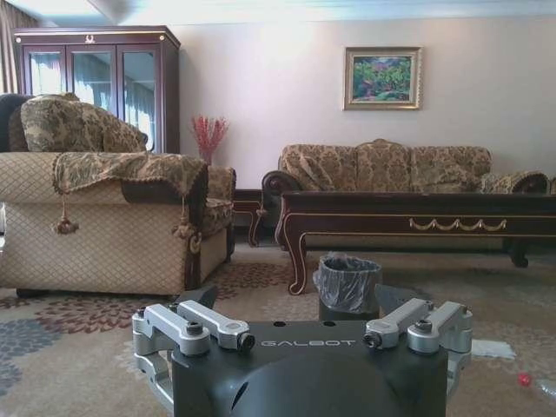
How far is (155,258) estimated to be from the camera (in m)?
1.511

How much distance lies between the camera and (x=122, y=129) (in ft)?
6.878

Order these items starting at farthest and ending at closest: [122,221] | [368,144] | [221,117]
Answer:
[221,117], [368,144], [122,221]

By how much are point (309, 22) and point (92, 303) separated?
341.7 cm

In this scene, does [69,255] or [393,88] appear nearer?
[69,255]

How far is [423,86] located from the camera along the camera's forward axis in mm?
3591

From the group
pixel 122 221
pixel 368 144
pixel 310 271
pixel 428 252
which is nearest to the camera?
pixel 122 221

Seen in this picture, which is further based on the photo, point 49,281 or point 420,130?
point 420,130

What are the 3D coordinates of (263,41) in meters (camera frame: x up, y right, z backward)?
(1.846, -0.170, -3.665)

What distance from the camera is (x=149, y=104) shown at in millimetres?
3431

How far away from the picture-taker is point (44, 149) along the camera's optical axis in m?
1.509

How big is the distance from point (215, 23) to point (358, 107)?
1797 mm

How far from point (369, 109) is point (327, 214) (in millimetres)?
2382

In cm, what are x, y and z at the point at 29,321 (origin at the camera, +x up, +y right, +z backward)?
(-42.2, -97.8, -132.7)

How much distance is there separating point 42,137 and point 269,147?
2.455 metres

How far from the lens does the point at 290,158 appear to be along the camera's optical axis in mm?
3374

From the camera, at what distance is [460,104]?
357.5cm

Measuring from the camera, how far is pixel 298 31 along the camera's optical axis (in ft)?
11.931

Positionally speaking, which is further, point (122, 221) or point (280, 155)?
point (280, 155)

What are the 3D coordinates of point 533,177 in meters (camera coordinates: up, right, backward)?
(0.278, 1.993, -2.663)

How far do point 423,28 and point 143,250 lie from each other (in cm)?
360.7

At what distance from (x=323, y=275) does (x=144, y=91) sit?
3054 mm

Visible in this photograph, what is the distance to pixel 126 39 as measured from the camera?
3.312 m
